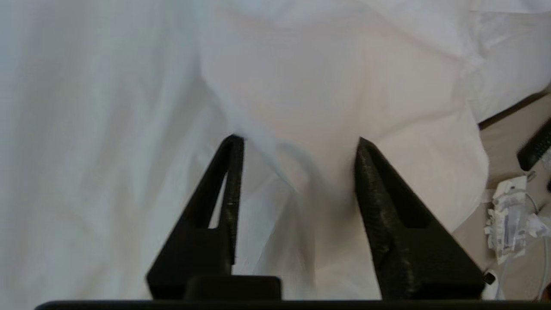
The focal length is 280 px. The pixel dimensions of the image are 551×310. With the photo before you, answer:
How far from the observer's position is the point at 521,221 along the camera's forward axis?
58.3cm

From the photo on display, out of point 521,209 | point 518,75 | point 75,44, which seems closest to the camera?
point 75,44

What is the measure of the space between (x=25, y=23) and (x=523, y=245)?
0.857 m

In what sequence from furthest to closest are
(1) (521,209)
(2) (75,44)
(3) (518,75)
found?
(1) (521,209)
(3) (518,75)
(2) (75,44)

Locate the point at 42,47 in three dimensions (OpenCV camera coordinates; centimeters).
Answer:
(-13.8, -6.4, 16.3)

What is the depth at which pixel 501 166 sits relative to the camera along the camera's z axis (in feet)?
1.953

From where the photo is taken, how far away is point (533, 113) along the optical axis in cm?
63.4

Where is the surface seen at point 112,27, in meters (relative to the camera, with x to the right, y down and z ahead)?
(-0.108, -0.084, 0.182)

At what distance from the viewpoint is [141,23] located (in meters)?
0.184

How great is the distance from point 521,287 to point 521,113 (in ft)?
1.349

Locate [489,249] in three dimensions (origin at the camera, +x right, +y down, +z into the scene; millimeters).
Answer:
(457, 201, 590)

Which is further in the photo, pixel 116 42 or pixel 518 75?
pixel 518 75

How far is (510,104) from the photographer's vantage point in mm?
505

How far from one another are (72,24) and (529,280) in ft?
3.173

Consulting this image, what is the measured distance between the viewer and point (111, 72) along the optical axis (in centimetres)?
18.0

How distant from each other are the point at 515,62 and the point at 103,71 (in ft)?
1.898

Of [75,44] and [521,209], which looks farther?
[521,209]

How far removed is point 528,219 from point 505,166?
12.2 centimetres

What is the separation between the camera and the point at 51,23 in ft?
0.532

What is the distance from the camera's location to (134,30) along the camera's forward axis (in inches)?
7.35

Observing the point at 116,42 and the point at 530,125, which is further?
the point at 530,125

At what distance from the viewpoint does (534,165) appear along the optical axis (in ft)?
2.074

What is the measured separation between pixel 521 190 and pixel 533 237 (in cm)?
11.7
